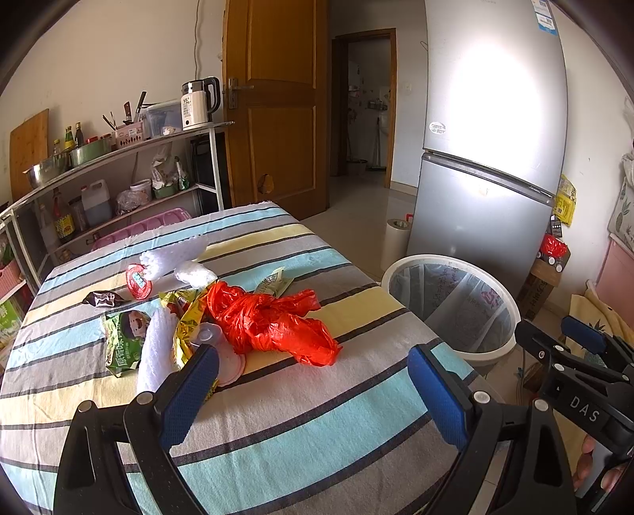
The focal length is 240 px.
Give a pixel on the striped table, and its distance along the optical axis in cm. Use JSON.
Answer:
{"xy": [277, 416], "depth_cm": 15.4}

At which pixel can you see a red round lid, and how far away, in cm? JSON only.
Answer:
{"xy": [139, 276], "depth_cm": 24.5}

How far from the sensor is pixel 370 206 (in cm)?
199.6

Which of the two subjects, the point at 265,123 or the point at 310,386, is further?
the point at 265,123

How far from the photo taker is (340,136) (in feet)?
8.84

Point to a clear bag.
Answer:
(452,305)

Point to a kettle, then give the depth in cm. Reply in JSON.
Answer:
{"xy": [198, 101], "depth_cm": 74.2}

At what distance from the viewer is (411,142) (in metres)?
2.10

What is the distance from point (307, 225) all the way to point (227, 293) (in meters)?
1.49

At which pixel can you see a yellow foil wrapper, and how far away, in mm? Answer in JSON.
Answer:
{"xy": [186, 321], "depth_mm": 174}

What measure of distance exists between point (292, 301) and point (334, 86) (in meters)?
3.14

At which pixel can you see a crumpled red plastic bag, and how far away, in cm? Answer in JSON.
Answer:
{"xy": [274, 321], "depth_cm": 17.6}

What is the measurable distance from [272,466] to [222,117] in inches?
54.07

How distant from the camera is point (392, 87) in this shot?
1.89 m

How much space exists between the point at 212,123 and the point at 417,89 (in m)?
2.09

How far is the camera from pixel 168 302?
0.21 metres

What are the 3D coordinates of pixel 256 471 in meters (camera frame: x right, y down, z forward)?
(-0.038, 0.126, 0.117)

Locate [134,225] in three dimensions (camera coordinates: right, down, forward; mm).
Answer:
(-906, -263, 963)

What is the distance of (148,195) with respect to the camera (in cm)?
101.7

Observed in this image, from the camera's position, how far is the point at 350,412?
0.510 ft

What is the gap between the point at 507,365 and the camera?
0.68 m

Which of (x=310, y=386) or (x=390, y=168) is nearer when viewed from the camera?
(x=310, y=386)

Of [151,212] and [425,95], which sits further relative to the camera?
[425,95]
